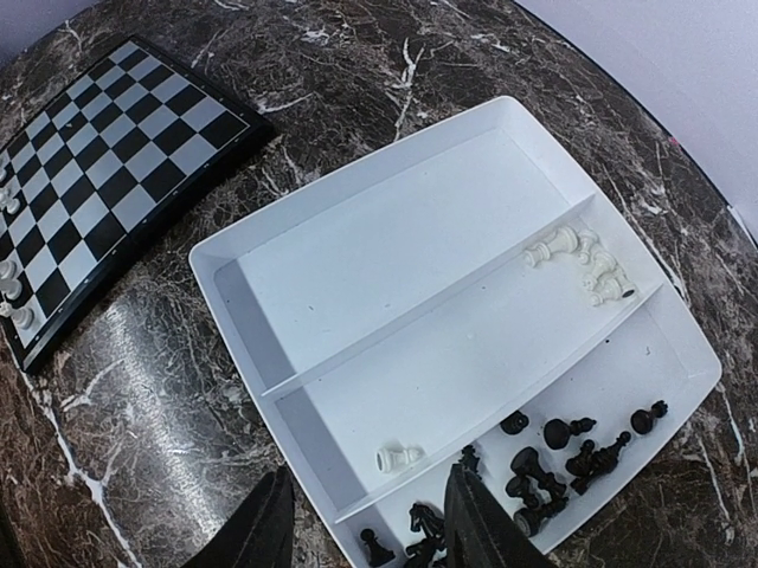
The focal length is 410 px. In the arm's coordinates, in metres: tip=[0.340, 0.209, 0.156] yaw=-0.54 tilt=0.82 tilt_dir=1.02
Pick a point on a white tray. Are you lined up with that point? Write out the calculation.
White tray: at (380, 308)
Going straight down, the gripper lands at: (368, 459)
Offset right in the picture ~ 0.008 m
Offset up in the picture ~ 0.094 m
Picture right, in the arm's axes = (cos(yaw), sin(yaw)) = (cos(-0.54), sin(-0.54)) = (0.858, -0.514)
Picture up, in the arm's axes = (-sin(yaw), cos(yaw)) = (0.514, 0.858)
Move = offset right * picture right + offset up * picture up = 0.008 * (0.858, -0.514) + 0.094 * (0.514, 0.858) = (0.055, 0.077) m
Goal = tip + move = (0.340, 0.209) + (0.055, 0.077) = (0.395, 0.286) m
Length of the move = sqrt(0.055**2 + 0.077**2) = 0.095 m
Lined up (within 0.02 m)? 0.095 >= 0.02, so no
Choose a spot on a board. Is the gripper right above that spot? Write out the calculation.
Board: at (135, 141)
Going straight down, the gripper lands at: (368, 459)
Offset right in the picture ~ -0.203 m
Offset up in the picture ~ 0.239 m
Picture right, in the arm's axes = (cos(yaw), sin(yaw)) = (cos(-0.54), sin(-0.54)) = (0.858, -0.514)
Picture up, in the arm's axes = (-sin(yaw), cos(yaw)) = (0.514, 0.858)
Move = offset right * picture right + offset up * picture up = -0.203 * (0.858, -0.514) + 0.239 * (0.514, 0.858) = (-0.051, 0.309) m
Goal = tip + move = (0.340, 0.209) + (-0.051, 0.309) = (0.289, 0.518) m
Length of the move = sqrt((-0.051)**2 + 0.309**2) = 0.313 m
Lined up (within 0.02 m)? 0.313 >= 0.02, so no
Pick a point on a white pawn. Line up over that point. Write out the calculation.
White pawn: at (564, 241)
Going straight down, the gripper lands at: (368, 459)
Offset right in the picture ~ 0.137 m
Offset up in the picture ~ 0.137 m
Picture right, in the arm's axes = (cos(yaw), sin(yaw)) = (cos(-0.54), sin(-0.54)) = (0.858, -0.514)
Picture up, in the arm's axes = (-sin(yaw), cos(yaw)) = (0.514, 0.858)
Move = offset right * picture right + offset up * picture up = 0.137 * (0.858, -0.514) + 0.137 * (0.514, 0.858) = (0.188, 0.047) m
Goal = tip + move = (0.340, 0.209) + (0.188, 0.047) = (0.528, 0.256) m
Length of the move = sqrt(0.188**2 + 0.047**2) = 0.194 m
Lined up before moving (within 0.02 m)? 0.194 >= 0.02, so no
